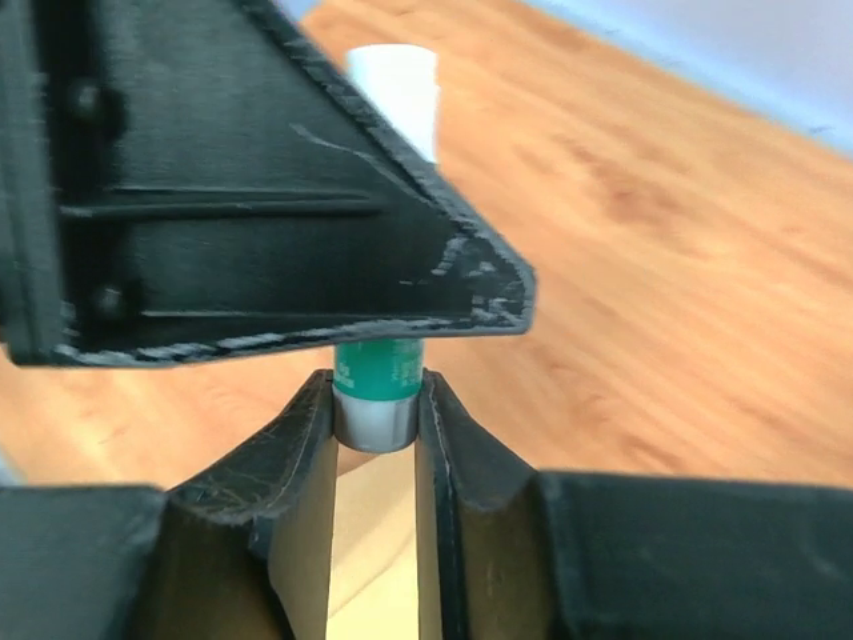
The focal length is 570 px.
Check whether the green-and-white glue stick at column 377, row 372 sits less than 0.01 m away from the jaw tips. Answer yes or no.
no
